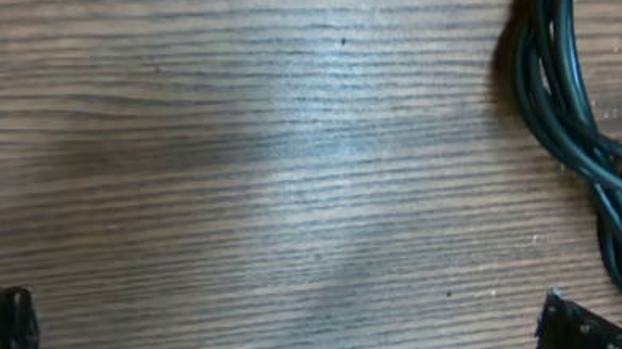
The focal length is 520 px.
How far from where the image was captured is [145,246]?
0.166 meters

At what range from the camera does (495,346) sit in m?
0.186

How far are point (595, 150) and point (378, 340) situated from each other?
9.2 cm

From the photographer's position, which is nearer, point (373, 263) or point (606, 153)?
point (606, 153)

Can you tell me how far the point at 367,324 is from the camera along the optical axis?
0.586 feet

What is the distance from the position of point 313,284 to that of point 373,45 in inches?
3.24

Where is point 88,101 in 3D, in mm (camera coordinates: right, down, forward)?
(-70, -23, 160)

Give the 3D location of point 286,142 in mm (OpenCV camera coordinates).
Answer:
(-8, -11, 170)

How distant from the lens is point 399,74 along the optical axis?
175 millimetres

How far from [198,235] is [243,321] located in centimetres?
3.2

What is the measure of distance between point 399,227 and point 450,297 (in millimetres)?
31

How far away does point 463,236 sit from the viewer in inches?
7.16

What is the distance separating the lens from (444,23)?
0.176 metres

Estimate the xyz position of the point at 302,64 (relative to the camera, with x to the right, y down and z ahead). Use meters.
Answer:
(-0.003, -0.036, 0.169)

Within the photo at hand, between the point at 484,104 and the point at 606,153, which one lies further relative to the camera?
the point at 484,104

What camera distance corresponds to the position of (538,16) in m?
0.165

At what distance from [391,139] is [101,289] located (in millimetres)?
106

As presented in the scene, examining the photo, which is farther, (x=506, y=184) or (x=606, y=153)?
(x=506, y=184)

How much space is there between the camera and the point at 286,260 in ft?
0.568

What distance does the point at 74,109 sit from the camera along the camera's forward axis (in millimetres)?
160
